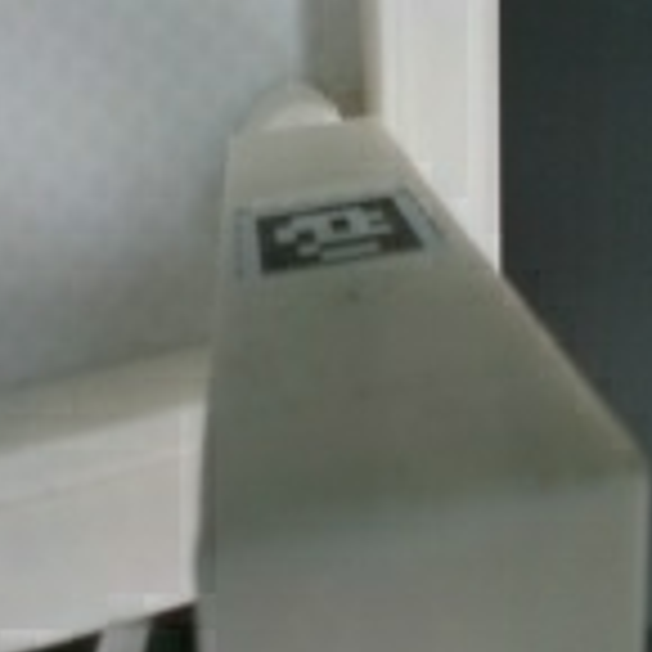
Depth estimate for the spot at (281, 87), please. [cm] 17.9 cm from the camera.
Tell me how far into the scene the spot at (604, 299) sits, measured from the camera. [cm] The depth is 20.5 cm.
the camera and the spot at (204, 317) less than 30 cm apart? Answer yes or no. yes
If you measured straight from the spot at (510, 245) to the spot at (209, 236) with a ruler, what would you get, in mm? That's roughly 83 mm.
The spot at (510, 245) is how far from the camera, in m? I'd say 0.198 m.
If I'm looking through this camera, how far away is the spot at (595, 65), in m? It's roughly 0.193 m from the lens.
